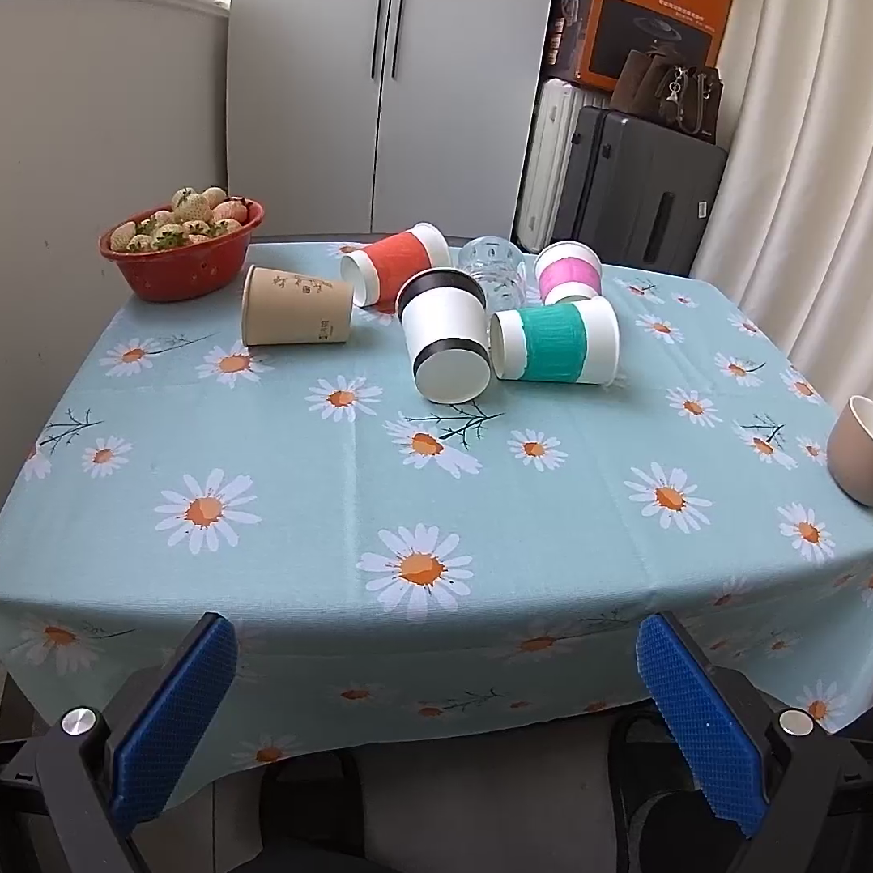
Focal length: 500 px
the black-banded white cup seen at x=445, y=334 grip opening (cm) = 6.3
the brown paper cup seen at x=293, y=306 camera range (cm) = 36.4
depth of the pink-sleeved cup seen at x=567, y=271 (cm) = 44.4
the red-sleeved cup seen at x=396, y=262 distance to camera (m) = 0.435
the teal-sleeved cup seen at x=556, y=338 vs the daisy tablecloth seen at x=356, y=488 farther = teal-sleeved cup
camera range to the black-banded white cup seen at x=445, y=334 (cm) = 33.7
